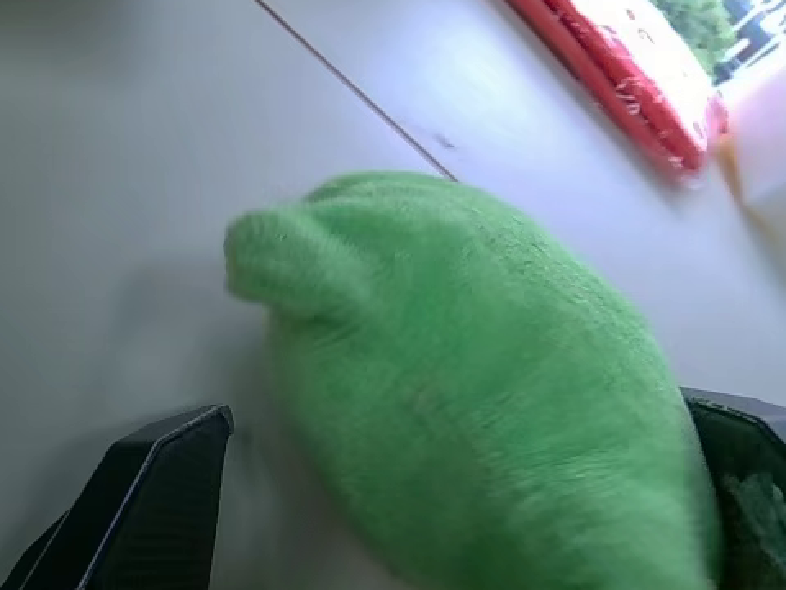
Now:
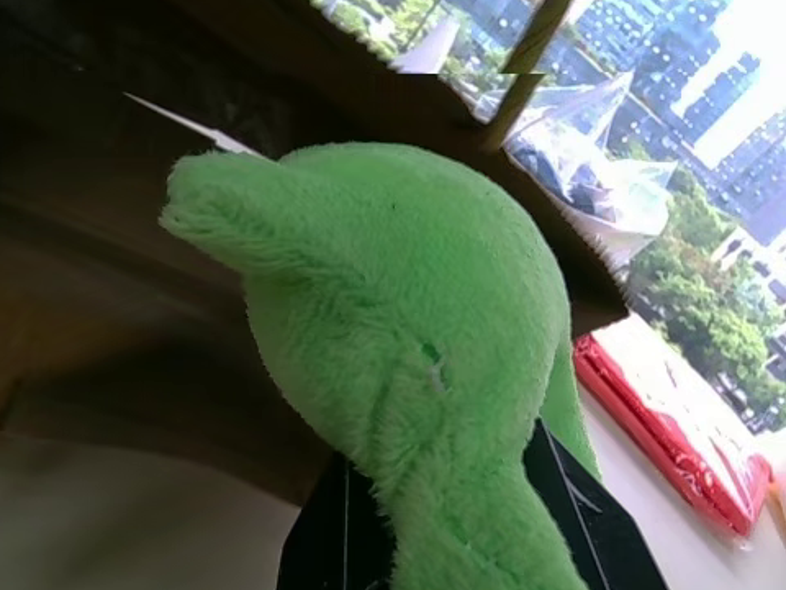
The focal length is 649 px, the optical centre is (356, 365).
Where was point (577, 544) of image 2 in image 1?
on the gripper
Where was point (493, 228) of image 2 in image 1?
moved
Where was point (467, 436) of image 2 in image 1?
moved
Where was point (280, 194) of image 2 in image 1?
moved
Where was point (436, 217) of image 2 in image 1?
moved
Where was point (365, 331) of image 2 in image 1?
moved
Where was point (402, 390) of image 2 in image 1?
moved
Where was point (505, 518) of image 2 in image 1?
moved
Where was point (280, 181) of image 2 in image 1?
moved
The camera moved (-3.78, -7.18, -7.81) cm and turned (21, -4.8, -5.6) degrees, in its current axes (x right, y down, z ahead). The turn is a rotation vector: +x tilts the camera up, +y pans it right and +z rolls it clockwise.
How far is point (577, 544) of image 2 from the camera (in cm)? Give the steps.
Same point in image 1: it moves with the camera, so can't triangulate
Depth ≈ 6.4 cm
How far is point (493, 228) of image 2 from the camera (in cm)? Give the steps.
Same point in image 1: it moved, so can't triangulate
Depth ≈ 8.5 cm
